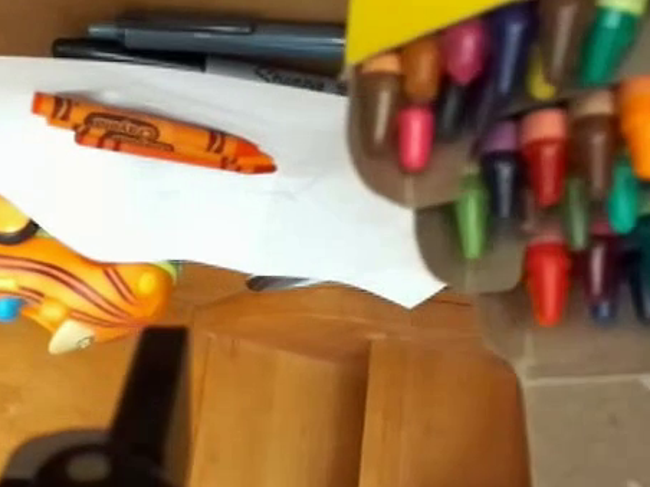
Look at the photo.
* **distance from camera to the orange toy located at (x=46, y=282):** 504 millimetres.
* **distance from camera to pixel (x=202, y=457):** 689 millimetres.
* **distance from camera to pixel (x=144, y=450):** 122 millimetres.
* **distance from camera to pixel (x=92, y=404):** 647 millimetres.
